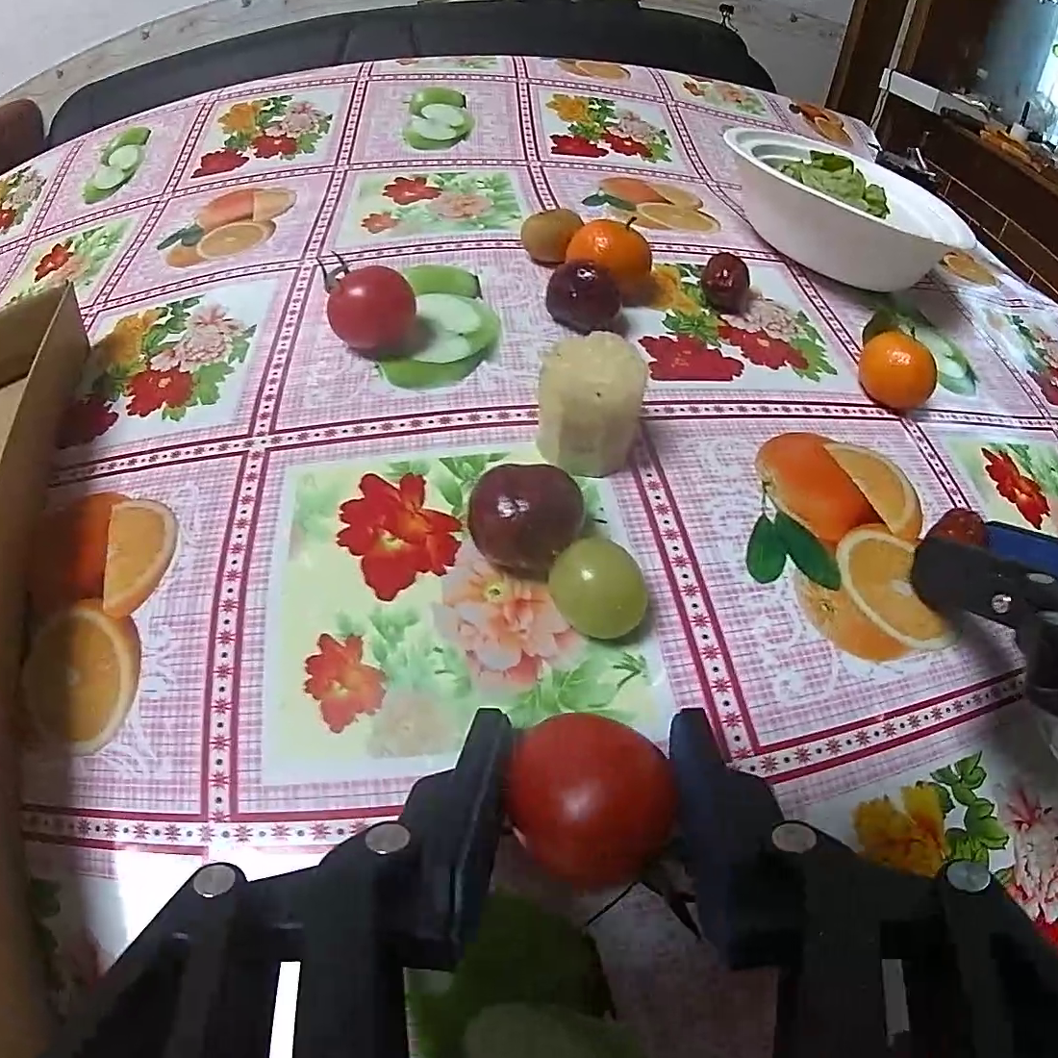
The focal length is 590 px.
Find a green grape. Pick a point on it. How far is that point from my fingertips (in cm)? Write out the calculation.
Where the fingertips would meet: pixel (587, 728), depth ≈ 13.1 cm
Green grape: pixel (594, 579), depth ≈ 13.4 cm
Forward = object depth − fingertip depth = 13.4 − 13.1 = 0.3 cm
Right of the fingertips ≈ 0.2 cm
Down from the fingertips ≈ -3.3 cm
Straight-line distance = √(forward² + right² + down²) = √(0.3² + 0.2² + (-3.3)²) = 3.3 cm
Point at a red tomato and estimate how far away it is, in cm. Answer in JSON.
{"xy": [589, 787], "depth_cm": 9.8}
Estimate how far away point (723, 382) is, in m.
0.21
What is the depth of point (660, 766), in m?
0.10
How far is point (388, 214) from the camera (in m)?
0.26
